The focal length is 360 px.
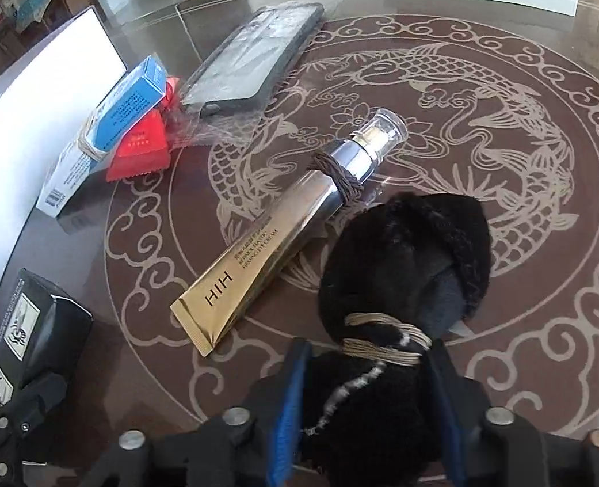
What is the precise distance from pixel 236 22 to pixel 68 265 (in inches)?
11.62

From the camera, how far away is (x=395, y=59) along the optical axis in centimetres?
21.9

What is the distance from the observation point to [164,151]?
0.697 ft

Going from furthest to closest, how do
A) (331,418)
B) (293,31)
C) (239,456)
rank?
(293,31)
(331,418)
(239,456)

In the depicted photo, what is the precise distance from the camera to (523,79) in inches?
7.14

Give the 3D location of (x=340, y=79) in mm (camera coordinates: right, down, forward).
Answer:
(24, -110, 219)

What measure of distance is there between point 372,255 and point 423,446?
0.061m

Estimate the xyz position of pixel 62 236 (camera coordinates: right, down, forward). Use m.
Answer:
(-0.182, -0.007, 0.225)

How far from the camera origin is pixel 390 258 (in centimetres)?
10.9

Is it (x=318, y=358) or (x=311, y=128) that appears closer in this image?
(x=318, y=358)

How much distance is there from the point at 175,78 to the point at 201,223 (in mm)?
171

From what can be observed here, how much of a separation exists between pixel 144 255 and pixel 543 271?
7.83 inches

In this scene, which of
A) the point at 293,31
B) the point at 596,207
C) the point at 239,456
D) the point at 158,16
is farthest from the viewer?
the point at 158,16

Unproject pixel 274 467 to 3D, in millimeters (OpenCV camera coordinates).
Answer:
(-7, 48, 66)

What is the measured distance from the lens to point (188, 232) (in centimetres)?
18.4

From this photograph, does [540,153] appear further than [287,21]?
No

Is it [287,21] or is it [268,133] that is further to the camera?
[287,21]

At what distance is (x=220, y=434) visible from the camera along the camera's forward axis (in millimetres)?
71

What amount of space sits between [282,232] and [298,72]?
14.9cm

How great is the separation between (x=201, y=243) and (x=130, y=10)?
13.533ft

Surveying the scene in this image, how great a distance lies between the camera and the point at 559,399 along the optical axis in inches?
3.73

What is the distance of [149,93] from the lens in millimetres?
198

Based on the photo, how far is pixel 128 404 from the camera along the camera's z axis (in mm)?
144
